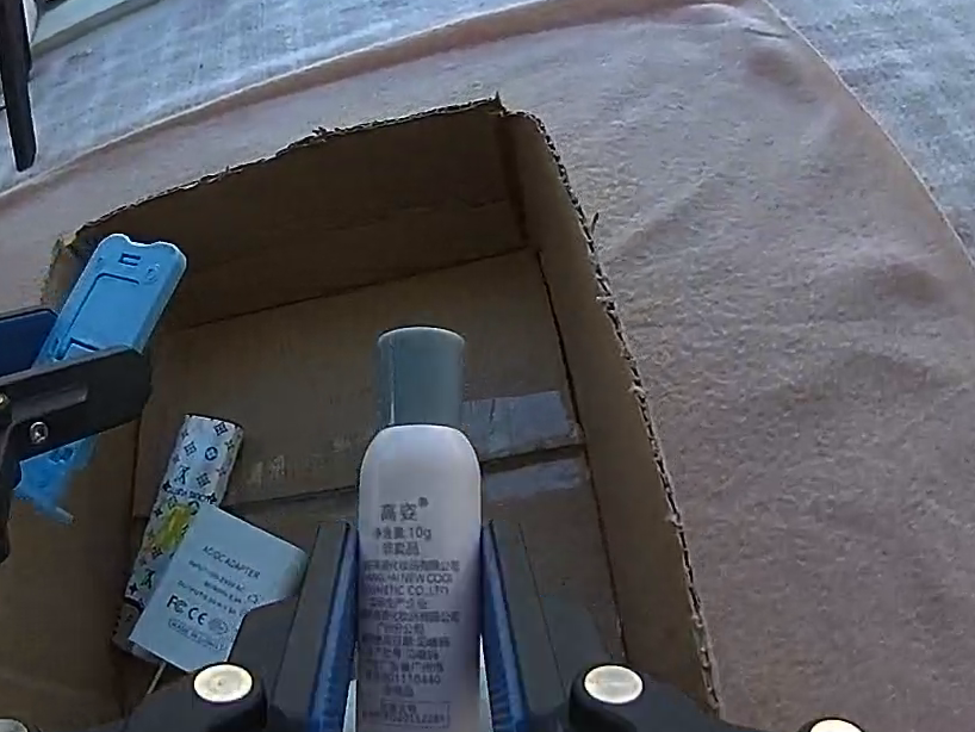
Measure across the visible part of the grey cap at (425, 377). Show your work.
True span ≈ 1.5 cm
Opposite edges: (375, 376), (462, 378)
Span in the image = √((462 - 375)² + (378 - 376)²) = 87 px
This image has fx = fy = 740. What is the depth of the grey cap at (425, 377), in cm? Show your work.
Distance from the camera = focal length · true span / span in the image = 740 · 1.5 / 87 = 12.8 cm
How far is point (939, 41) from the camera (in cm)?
28.0
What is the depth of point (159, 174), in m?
0.35
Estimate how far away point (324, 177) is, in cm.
23.3
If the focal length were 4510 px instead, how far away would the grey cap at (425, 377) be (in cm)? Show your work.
Distance from the camera = focal length · true span / span in the image = 4510 · 1.5 / 87 = 77.8 cm
